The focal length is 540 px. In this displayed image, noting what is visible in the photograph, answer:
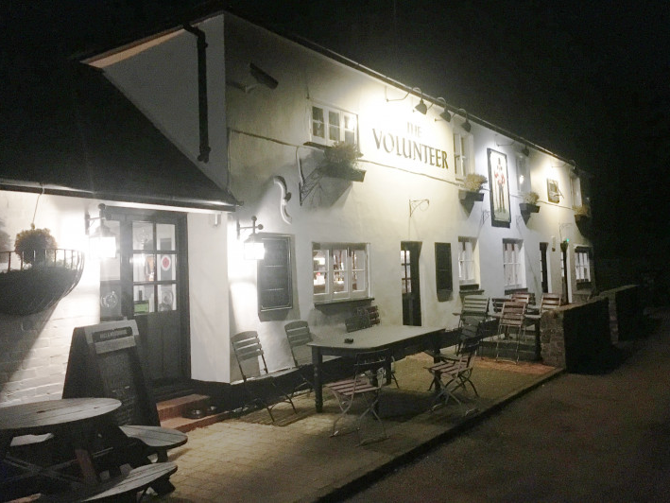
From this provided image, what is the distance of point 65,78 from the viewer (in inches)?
323

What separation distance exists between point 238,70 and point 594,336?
9.31m

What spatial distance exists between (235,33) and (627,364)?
9.63 meters

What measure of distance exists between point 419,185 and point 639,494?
323 inches

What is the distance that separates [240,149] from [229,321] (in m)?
2.47

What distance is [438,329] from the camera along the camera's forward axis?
8269 mm

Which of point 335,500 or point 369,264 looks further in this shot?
point 369,264

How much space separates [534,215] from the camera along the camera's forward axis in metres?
17.6

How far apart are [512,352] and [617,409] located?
3.54 m

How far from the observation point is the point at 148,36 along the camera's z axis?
8.12 metres

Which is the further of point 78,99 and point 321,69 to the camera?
point 321,69

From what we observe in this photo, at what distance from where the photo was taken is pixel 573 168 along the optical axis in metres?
21.1

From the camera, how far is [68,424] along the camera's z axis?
3.96m

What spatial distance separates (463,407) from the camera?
24.3 ft

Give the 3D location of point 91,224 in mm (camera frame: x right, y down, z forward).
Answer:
(-2858, -316, 6320)

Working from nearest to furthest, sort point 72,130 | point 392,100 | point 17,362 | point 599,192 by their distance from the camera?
point 17,362 < point 72,130 < point 392,100 < point 599,192

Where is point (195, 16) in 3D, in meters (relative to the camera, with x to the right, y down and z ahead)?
(-2.02, -3.39, 7.78)

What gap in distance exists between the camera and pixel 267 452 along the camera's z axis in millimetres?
5795

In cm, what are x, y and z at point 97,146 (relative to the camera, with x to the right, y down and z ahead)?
(-299, -133, 681)

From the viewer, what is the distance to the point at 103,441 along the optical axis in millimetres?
4764

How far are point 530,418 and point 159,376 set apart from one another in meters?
5.07

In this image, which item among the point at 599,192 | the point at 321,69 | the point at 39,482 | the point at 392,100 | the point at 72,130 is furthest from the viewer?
the point at 599,192

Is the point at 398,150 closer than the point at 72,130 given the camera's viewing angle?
No
